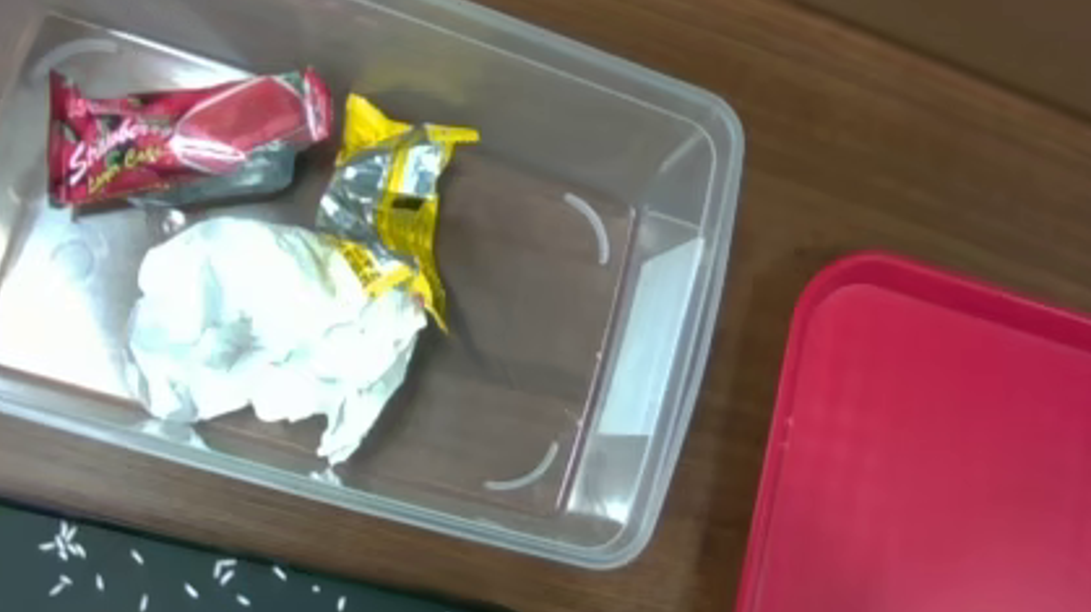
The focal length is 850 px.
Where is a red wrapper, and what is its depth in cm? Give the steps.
Position in the image: (141, 141)
Opposite edges: (50, 140), (326, 135)
Size in the image = sqrt((326 - 50)^2 + (140 - 135)^2) = 276 px
True size ≈ 11.5 cm
Distance from the camera = focal length * true size / size in the image = 850 * 11.5 / 276 = 35.4 cm
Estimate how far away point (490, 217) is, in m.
0.406
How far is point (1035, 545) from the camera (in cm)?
43.4
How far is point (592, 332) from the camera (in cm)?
40.8
